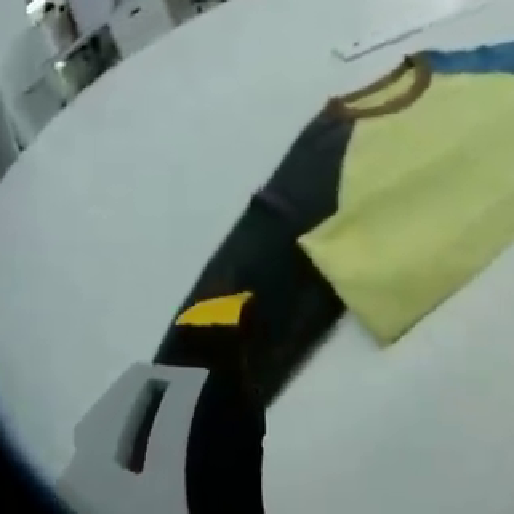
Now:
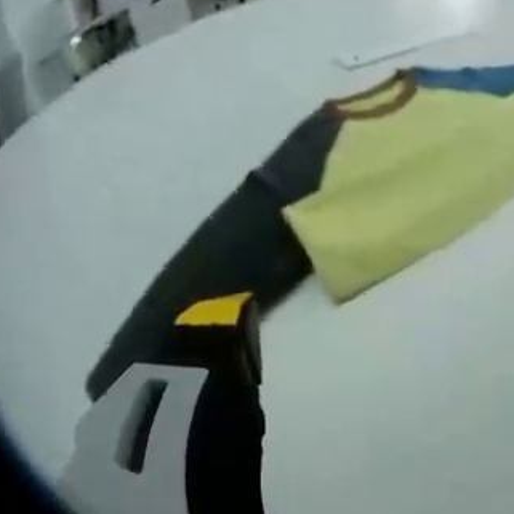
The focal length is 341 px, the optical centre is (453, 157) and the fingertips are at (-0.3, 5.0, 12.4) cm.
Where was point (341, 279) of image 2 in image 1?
[380, 315]
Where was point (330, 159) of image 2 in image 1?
[345, 168]
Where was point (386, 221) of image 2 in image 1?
[422, 238]
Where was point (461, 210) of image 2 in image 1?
[506, 215]
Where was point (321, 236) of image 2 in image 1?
[347, 265]
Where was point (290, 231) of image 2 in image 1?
[311, 265]
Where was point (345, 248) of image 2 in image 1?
[377, 276]
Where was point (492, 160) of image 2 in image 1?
out of view
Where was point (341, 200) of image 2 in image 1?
[364, 218]
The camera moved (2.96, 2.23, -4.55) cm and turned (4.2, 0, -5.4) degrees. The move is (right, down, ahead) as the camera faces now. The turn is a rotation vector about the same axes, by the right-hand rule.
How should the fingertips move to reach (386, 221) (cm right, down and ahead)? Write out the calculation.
Match in image 1: (422, 238)
Lens distortion: small
Without the rotation = (422, 238) rotated by (-4.2, 0, 5.4) degrees = (413, 262)
Shift in y = 262 − 221 = 41 px
Pixels from centre = 262 − 157 = 105 px
Depth = (focal length × move down − pixels from centre × move ahead) ÷ shift = (341 × 2.23 − 105 × (-4.55)) ÷ 41 = (760.43 − (-477.75)) ÷ 41 = 1238.18 ÷ 41 = 30.2 cm
Right of the camera ≈ -6.1 cm
Down from the camera ≈ 5.9 cm
Offset = (right, down, depth) − fingertips = (-6.1, 5.9, 30.2) − (-0.3, 5.0, 12.4) = (-5.8, 0.9, 17.8) cm
Between the fingers? no
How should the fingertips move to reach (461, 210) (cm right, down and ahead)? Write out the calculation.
Match in image 1: (506, 215)
Lens distortion: small
Without the rotation = (506, 215) rotated by (-4.2, 0, 5.4) degrees = (500, 246)
Shift in x = 500 − 461 = 39 px
Pixels from centre = 500 − 453 = 47 px
Depth = (focal length × move right − pixels from centre × move ahead) ÷ shift = (341 × 2.96 − 47 × (-4.55)) ÷ 39 = (1009.36 − (-213.85)) ÷ 39 = 1223.21 ÷ 39 = 31.4 cm
Right of the camera ≈ 0.8 cm
Down from the camera ≈ 5.0 cm
Offset = (right, down, depth) − fingertips = (0.8, 5.0, 31.4) − (-0.3, 5.0, 12.4) = (1.1, 0.0, 19.0) cm
Between the fingers? no
